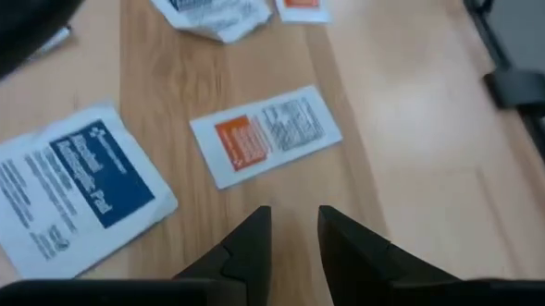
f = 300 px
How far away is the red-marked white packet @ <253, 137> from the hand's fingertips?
approx. 1.6 inches

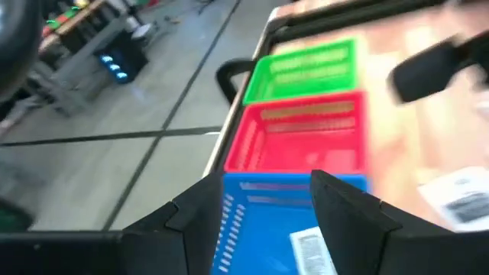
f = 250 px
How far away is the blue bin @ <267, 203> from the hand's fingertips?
approx. 7.6 inches

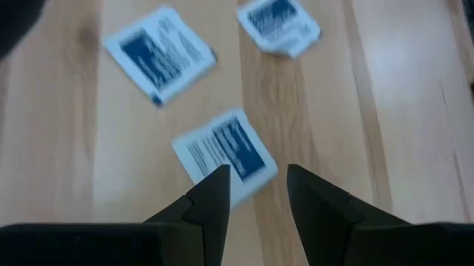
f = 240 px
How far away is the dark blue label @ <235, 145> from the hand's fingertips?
approx. 1.7 inches

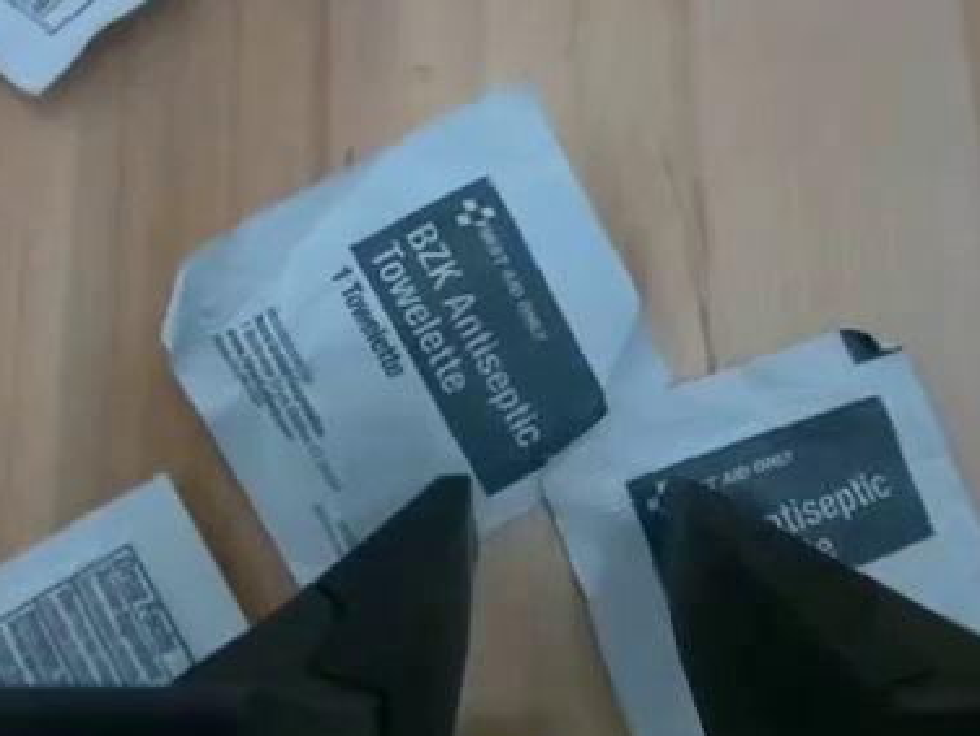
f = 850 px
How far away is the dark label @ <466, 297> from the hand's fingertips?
approx. 1.2 inches

